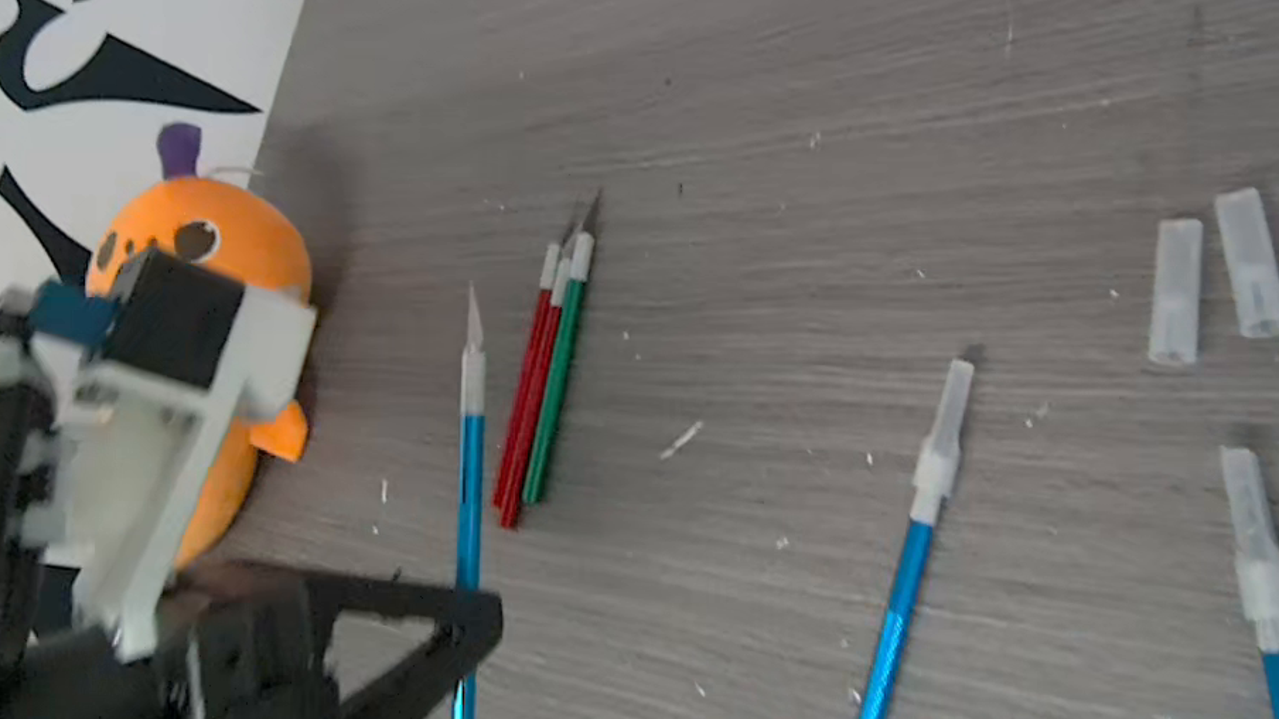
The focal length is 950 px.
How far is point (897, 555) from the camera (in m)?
0.317
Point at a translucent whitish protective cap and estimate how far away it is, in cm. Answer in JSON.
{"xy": [1179, 235], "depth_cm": 29.2}
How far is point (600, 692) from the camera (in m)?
0.371
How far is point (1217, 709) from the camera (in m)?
0.251
